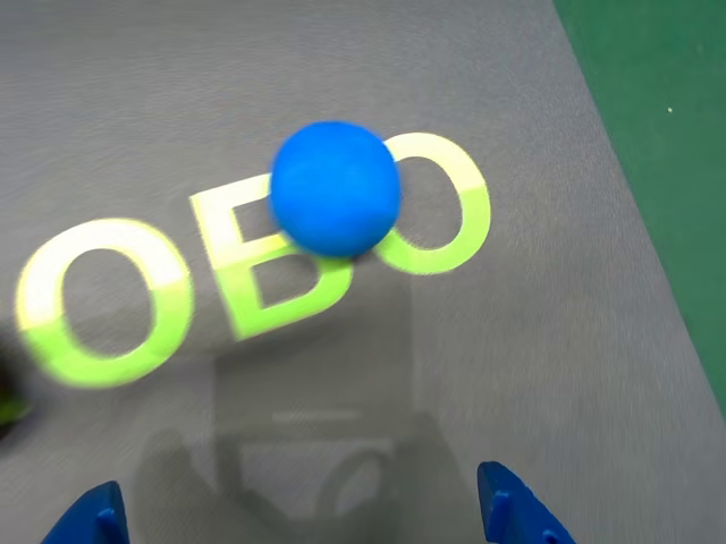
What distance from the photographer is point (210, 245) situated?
190 millimetres

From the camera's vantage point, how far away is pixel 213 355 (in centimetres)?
18.1

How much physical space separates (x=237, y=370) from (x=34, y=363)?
0.086m

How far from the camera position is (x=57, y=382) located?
170 mm

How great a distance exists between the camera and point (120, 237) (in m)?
0.184

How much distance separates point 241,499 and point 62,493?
74 mm

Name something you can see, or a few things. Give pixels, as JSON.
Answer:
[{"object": "blue ball", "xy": [337, 188]}]

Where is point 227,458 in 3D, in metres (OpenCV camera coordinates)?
(-0.059, 0.080, 0.175)

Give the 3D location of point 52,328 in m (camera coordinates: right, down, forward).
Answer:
(-0.136, 0.022, 0.173)

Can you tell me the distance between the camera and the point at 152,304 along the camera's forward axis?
7.14 inches

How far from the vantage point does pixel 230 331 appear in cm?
18.4

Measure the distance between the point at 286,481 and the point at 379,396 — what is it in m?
0.056

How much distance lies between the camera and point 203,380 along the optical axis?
17.9cm

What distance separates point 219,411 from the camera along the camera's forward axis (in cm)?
17.8

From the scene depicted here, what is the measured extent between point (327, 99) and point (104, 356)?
0.544 ft
